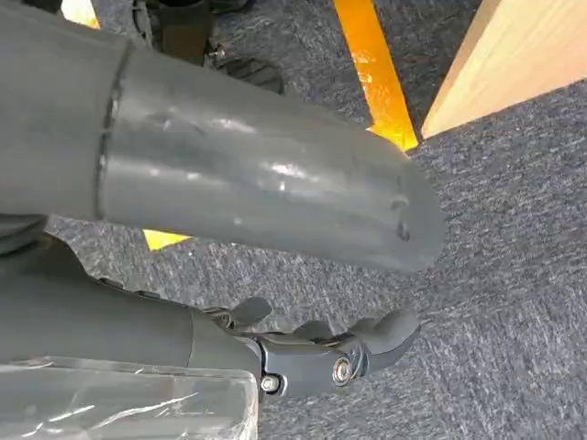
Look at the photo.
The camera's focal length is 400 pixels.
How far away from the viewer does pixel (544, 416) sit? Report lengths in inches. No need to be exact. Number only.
26
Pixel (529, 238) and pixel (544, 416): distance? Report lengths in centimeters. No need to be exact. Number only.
31
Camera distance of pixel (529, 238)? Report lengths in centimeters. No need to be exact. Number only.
64
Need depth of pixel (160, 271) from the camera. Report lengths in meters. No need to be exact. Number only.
0.79
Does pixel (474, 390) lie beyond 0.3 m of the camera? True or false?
True
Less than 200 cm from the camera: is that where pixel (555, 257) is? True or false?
True
